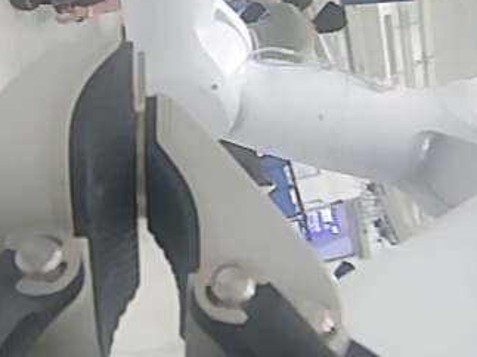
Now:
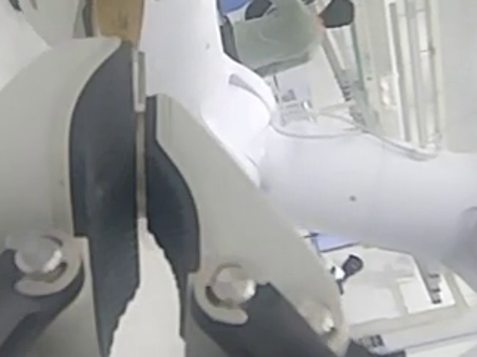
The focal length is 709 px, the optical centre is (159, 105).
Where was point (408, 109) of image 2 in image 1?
hidden
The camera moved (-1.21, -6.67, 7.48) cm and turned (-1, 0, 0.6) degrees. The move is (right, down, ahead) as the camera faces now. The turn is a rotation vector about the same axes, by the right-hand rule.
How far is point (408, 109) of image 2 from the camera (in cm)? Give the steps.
In image 1: hidden, so can't triangulate
Depth by eye ≈ 562.2 cm
